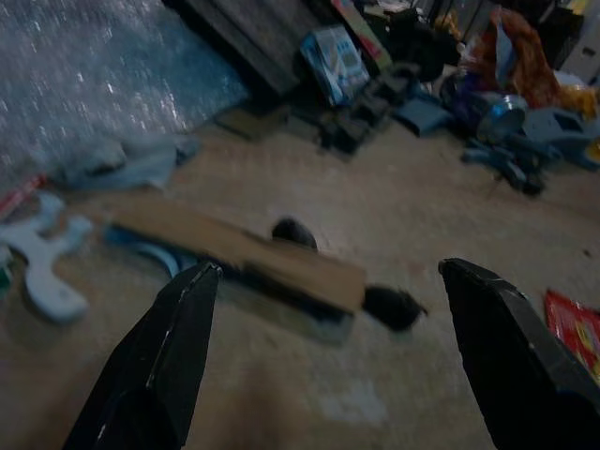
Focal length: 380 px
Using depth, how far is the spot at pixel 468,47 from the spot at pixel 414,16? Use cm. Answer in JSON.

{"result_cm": 8.1}

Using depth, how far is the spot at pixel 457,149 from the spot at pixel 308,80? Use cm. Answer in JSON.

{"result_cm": 18.1}

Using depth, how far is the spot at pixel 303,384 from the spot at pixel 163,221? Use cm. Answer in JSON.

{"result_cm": 12.1}

